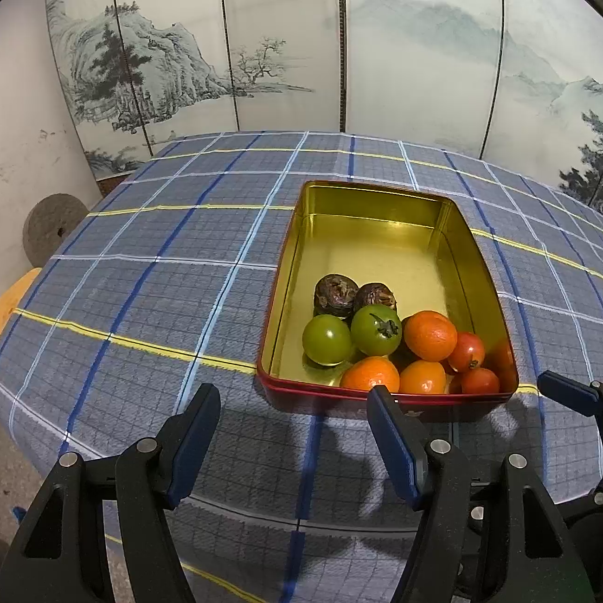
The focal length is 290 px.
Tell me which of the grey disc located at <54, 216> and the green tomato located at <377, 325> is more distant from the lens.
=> grey disc
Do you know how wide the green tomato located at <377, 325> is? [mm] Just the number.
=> 35
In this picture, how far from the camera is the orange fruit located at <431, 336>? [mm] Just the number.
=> 170
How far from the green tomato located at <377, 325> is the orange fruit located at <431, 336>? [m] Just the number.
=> 0.038
